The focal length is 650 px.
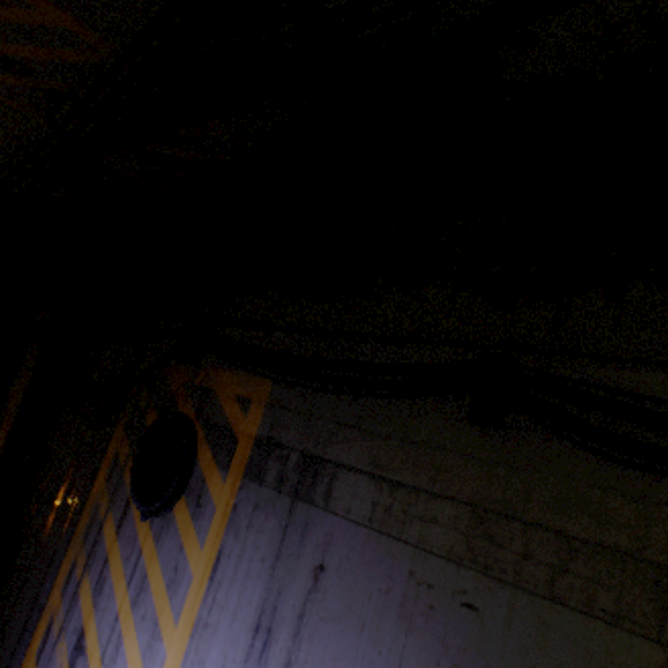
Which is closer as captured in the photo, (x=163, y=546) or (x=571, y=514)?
(x=571, y=514)

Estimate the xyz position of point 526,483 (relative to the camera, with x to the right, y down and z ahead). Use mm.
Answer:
(926, 691, 3408)

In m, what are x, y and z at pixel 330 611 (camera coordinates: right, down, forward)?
(-0.04, 1.50, 3.96)

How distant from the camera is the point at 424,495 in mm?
3780

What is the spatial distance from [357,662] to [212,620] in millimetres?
1251

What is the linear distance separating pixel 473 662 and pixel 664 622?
0.89 meters

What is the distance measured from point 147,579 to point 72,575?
3.85 feet

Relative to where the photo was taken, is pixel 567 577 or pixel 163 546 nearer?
pixel 567 577

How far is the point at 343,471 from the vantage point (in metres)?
4.24

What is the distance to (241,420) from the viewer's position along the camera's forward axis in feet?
16.7

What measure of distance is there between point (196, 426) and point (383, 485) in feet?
6.74

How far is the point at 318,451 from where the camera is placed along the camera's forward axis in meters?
4.44

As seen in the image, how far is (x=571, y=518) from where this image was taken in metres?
3.21

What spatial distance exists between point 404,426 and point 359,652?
118cm

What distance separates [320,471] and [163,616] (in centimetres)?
167

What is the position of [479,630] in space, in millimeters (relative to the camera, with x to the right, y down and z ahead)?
(661, 1333, 3346)

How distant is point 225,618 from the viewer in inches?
178

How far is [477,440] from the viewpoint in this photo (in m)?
3.66

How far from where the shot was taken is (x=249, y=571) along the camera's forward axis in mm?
4501

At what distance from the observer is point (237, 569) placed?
15.0ft
